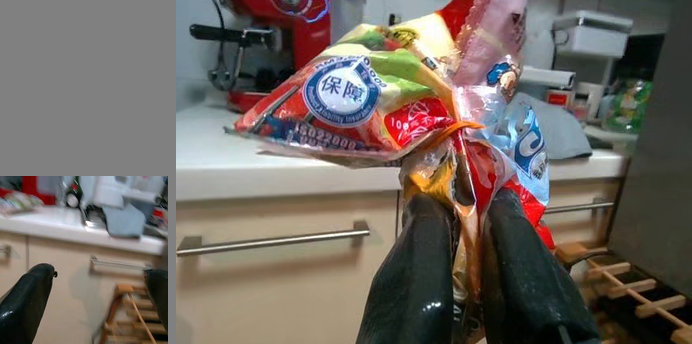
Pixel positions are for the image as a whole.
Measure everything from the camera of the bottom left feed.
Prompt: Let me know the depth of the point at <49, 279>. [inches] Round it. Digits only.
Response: 4

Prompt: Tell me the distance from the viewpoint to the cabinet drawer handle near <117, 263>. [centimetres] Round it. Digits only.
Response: 43

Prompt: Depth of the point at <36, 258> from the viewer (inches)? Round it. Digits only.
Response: 16

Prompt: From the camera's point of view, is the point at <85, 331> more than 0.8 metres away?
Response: no

